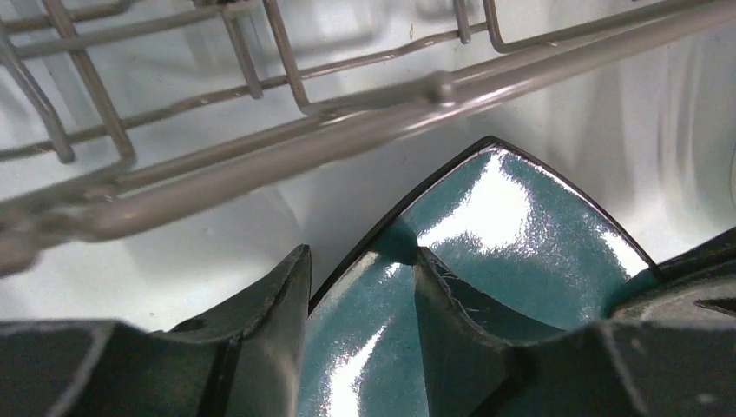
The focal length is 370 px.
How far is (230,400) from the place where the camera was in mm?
61

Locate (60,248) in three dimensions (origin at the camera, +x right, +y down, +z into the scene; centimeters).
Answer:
(-10.2, 1.3, 12.1)

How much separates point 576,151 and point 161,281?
20.3 cm

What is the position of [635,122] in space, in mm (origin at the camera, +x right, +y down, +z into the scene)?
(149, -48, 207)

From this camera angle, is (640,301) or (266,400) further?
(640,301)

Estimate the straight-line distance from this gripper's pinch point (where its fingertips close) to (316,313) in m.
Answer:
0.030

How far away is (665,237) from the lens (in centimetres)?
24.1

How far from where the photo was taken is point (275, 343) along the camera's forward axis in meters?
0.088

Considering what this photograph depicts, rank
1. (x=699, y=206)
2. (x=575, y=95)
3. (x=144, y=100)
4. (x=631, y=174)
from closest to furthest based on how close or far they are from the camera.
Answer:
(x=144, y=100), (x=575, y=95), (x=631, y=174), (x=699, y=206)

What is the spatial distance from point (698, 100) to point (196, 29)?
0.273 m

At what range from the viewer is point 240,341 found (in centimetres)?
6.6

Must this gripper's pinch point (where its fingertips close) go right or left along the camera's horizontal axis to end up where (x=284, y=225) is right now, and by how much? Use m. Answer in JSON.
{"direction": "left", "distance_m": 0.032}

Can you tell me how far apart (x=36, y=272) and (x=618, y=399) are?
0.521ft

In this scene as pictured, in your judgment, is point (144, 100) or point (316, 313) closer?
point (144, 100)

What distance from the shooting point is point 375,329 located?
0.152 m

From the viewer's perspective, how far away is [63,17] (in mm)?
107

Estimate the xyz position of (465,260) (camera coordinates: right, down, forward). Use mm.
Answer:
(40, 21, 157)

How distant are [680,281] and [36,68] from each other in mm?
262

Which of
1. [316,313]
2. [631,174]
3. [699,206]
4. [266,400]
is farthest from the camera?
[699,206]

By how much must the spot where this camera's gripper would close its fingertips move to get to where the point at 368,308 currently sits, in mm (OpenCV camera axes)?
(2, 22, 0)

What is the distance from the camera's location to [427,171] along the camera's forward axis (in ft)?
0.535

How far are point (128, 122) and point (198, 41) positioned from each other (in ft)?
0.114

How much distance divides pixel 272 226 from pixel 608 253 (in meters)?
0.152

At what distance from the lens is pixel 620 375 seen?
33mm

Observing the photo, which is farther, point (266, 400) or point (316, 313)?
point (316, 313)

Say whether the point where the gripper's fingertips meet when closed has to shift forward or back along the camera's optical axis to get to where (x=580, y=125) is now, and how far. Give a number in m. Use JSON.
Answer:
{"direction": "forward", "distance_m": 0.043}

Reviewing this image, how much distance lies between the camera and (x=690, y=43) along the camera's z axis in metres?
0.209
